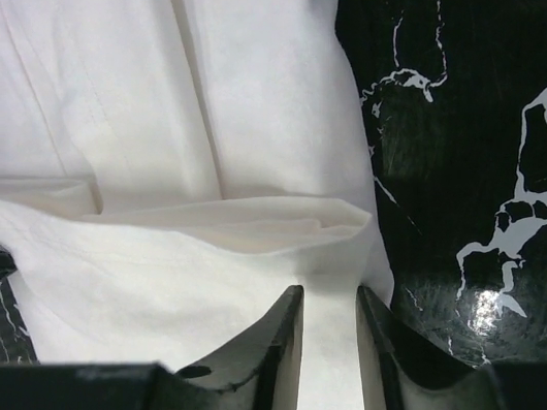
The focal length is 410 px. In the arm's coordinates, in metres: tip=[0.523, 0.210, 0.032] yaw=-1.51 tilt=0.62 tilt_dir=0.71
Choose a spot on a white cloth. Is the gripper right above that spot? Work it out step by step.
White cloth: pixel (151, 99)
Where the gripper would land: (333, 287)
Gap right in the picture ~ -0.075 m
Gap up in the picture ~ 0.067 m
Picture right, in the arm's axes = (cos(yaw), sin(yaw)) = (cos(-1.51), sin(-1.51)) = (0.061, -0.998)
Picture up, in the arm's axes = (-sin(yaw), cos(yaw)) = (0.998, 0.061)
Move = gap right * picture right + gap up * picture up = -0.075 * (0.061, -0.998) + 0.067 * (0.998, 0.061) = (0.062, 0.079) m
Goal = tip + move = (0.523, 0.210) + (0.062, 0.079) = (0.585, 0.289) m
Length of the move = sqrt(0.062**2 + 0.079**2) = 0.100 m
Lined up (within 0.02 m)? 0.100 >= 0.02, so no
